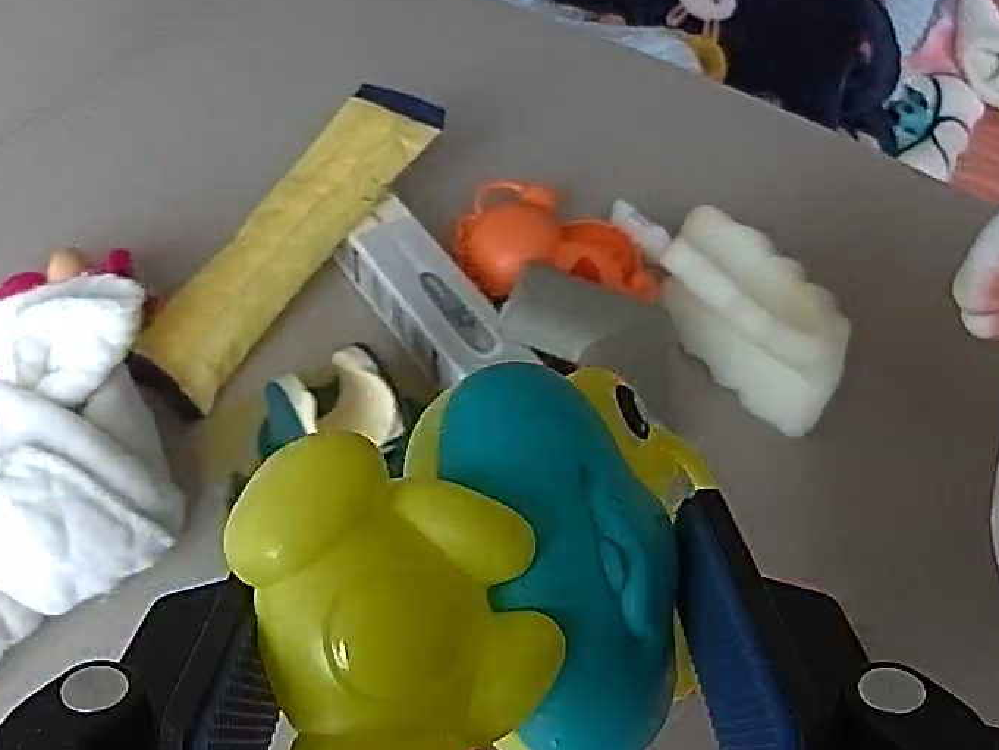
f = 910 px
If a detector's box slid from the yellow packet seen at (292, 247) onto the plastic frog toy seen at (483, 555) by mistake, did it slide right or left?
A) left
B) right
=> B
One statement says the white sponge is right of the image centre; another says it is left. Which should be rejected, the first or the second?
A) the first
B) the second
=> B
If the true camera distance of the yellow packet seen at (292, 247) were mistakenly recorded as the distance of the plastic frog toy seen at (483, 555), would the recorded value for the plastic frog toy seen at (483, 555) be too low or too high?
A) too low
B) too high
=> B
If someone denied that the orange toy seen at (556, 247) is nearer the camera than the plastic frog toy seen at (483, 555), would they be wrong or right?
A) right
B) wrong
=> A
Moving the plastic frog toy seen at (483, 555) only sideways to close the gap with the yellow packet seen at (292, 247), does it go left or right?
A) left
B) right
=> A
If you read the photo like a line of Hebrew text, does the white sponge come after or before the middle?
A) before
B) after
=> A
